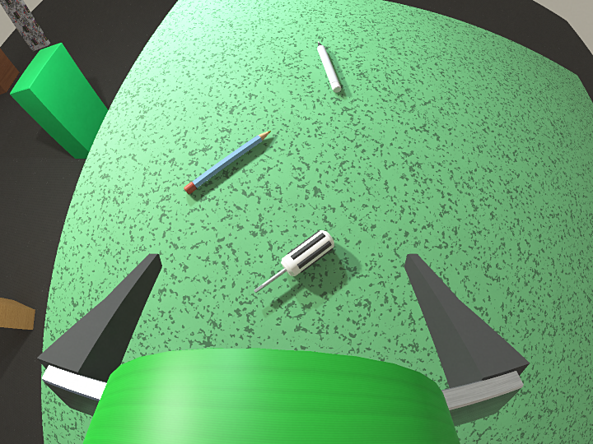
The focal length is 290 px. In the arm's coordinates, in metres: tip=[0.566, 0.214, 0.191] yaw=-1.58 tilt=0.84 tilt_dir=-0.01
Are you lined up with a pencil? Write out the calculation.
Pencil: at (224, 163)
Spot straight below the gripper: (286, 296)
Error right in the picture ~ -0.071 m
Error up in the picture ~ 0.145 m
Picture right, in the arm's axes = (cos(yaw), sin(yaw)) = (cos(-1.58), sin(-1.58)) = (-0.009, -1.000)
Picture up, in the arm's axes = (-sin(yaw), cos(yaw)) = (1.000, -0.009)
Move = error right * picture right + error up * picture up = -0.071 * (-0.009, -1.000) + 0.145 * (1.000, -0.009) = (0.146, 0.070) m
New position = tip + move = (0.566, 0.214) + (0.146, 0.070) = (0.712, 0.284) m
Distance to move = sqrt(0.146**2 + 0.070**2) = 0.162 m
Lined up (within 0.02 m)? 0.162 >= 0.02, so no
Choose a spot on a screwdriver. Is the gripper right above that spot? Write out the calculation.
Screwdriver: at (304, 256)
Spot straight below the gripper: (286, 296)
Error right in the picture ~ 0.017 m
Error up in the picture ~ 0.036 m
Picture right, in the arm's axes = (cos(yaw), sin(yaw)) = (cos(-1.58), sin(-1.58)) = (-0.009, -1.000)
Picture up, in the arm's axes = (-sin(yaw), cos(yaw)) = (1.000, -0.009)
Move = error right * picture right + error up * picture up = 0.017 * (-0.009, -1.000) + 0.036 * (1.000, -0.009) = (0.036, -0.017) m
New position = tip + move = (0.566, 0.214) + (0.036, -0.017) = (0.602, 0.197) m
Distance to move = sqrt(0.036**2 + (-0.017)**2) = 0.040 m
Lined up (within 0.02 m)? 0.040 >= 0.02, so no
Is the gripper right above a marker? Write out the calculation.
Marker: at (329, 68)
Spot straight below the gripper: (286, 296)
Error right in the picture ~ 0.057 m
Error up in the picture ~ 0.305 m
Picture right, in the arm's axes = (cos(yaw), sin(yaw)) = (cos(-1.58), sin(-1.58)) = (-0.009, -1.000)
Picture up, in the arm's axes = (-sin(yaw), cos(yaw)) = (1.000, -0.009)
Move = error right * picture right + error up * picture up = 0.057 * (-0.009, -1.000) + 0.305 * (1.000, -0.009) = (0.304, -0.060) m
New position = tip + move = (0.566, 0.214) + (0.304, -0.060) = (0.870, 0.154) m
Distance to move = sqrt(0.304**2 + (-0.060)**2) = 0.310 m
Lined up (within 0.02 m)? 0.310 >= 0.02, so no
